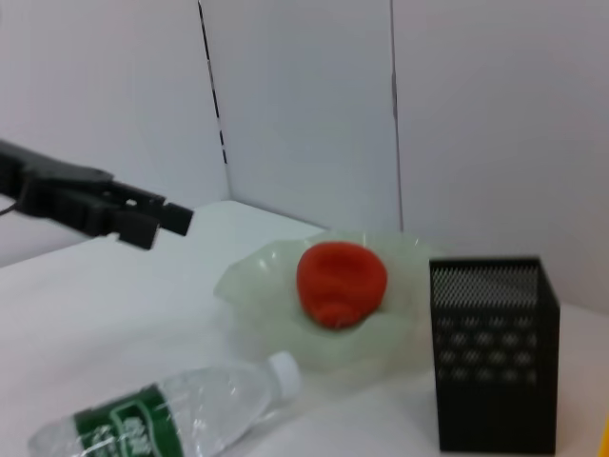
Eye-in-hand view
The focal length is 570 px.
For this image, determine the depth of the spot at (103,227).

39.5 cm.

Estimate the distance between the camera and the spot at (324,33).

68.1 cm.

Is the spot at (505,387) more in the foreground than the spot at (540,45)?

Yes.

Estimate how far the spot at (460,360) lies from the spot at (315,53) in the physical scene.

46.9 cm.

I'd like to know which is nearer the camera: the spot at (460,360) or the spot at (432,137).

The spot at (460,360).

distance the spot at (324,33) and the spot at (432,137)

19.1 cm.

From the camera, how far is the spot at (315,53)?

70.4 cm.

